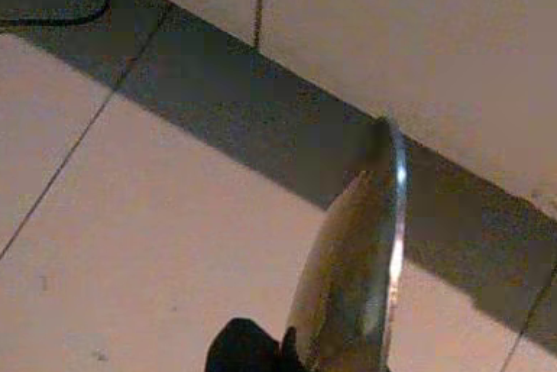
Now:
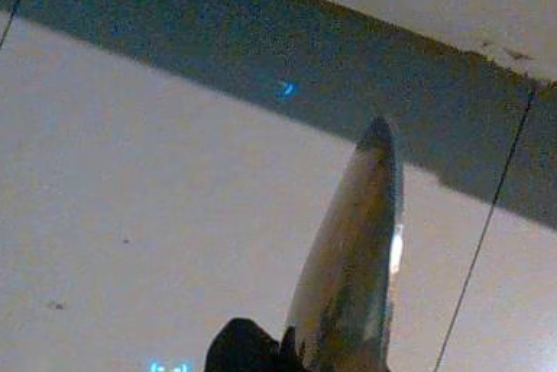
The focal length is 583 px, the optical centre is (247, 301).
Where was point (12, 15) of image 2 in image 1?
[112, 91]
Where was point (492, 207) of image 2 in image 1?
[519, 337]
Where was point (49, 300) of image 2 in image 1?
[94, 349]
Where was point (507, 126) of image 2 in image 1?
[542, 264]
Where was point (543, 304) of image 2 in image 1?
out of view
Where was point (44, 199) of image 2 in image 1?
[108, 256]
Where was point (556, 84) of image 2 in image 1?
out of view
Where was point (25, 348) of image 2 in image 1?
out of view
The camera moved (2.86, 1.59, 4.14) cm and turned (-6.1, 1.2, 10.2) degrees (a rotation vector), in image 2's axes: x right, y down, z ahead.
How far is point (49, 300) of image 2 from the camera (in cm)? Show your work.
Same point in image 1: (94, 349)
Lens distortion: small
With the camera's turn undone = (94, 349) rotated by (6.1, -1.2, -10.2) degrees = (87, 315)
Parallax in x = 87 - 49 = 38 px
Pixels from centre = 87 - 247 = -160 px
Depth = (focal length · move right - pixels from centre · move ahead) / parallax = (583 · 2.86 - (-160) · 4.14) / 38 = (1667.38 - (-662.4)) / 38 = 2329.78 / 38 = 61.3 cm
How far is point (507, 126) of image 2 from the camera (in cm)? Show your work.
Same point in image 1: (542, 264)
Lens distortion: small
With the camera's turn undone = (542, 264) rotated by (6.1, -1.2, -10.2) degrees = (515, 151)
Parallax in y = 151 - 126 = 25 px
Pixels from centre = 151 - 301 = -150 px
Depth = (focal length · move down - pixels from centre · move ahead) / parallax = (583 · 1.59 - (-150) · 4.14) / 25 = (926.97 - (-621)) / 25 = 1547.97 / 25 = 61.9 cm
